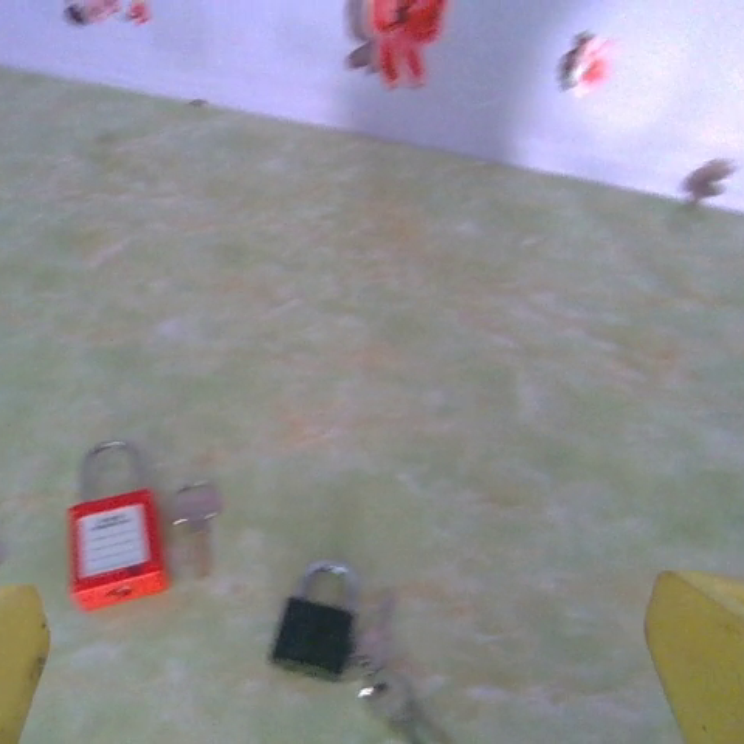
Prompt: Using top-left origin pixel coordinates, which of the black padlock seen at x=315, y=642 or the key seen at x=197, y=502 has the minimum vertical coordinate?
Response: the key

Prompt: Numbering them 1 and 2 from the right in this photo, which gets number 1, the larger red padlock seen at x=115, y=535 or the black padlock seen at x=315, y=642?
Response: the black padlock

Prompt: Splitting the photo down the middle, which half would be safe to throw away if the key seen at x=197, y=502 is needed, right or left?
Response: right

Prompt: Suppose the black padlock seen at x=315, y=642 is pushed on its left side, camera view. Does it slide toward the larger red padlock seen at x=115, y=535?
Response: no

